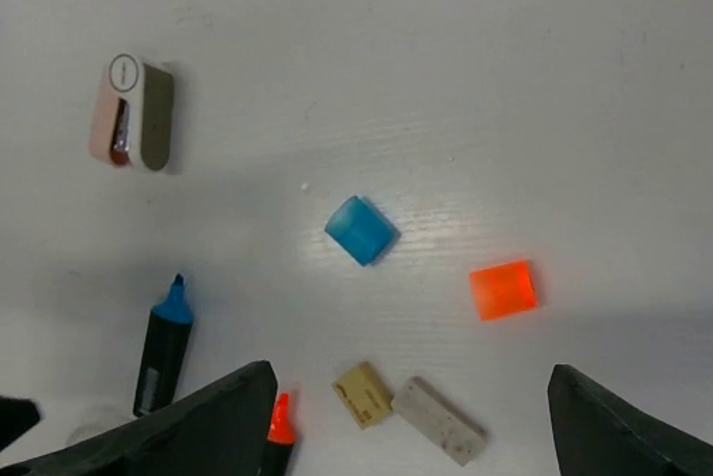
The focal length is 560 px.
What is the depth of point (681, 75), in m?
0.27
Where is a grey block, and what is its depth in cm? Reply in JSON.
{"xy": [439, 421], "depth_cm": 30.5}
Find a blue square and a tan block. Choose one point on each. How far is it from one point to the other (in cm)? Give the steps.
Blue square: at (363, 229), depth ≈ 30.3 cm
Tan block: at (363, 393), depth ≈ 31.2 cm
Offset across the image ≈ 9.1 cm
Depth offset = 31.2 - 30.3 = 0.9 cm
Straight-line distance = sqrt(offset across the image^2 + depth offset^2) = sqrt(9.1^2 + 0.9^2) = 9.1 cm
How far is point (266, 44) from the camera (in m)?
0.32
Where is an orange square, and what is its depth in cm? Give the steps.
Position in the image: (503, 290)
Opposite edges: (472, 297), (538, 282)
Size in the image = sqrt((538 - 472)^2 + (297 - 282)^2) = 68 px
Physical size ≈ 3.5 cm
Depth = focal length * physical size / size in the image = 560 * 3.5 / 68 = 28.8 cm
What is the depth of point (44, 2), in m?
0.35
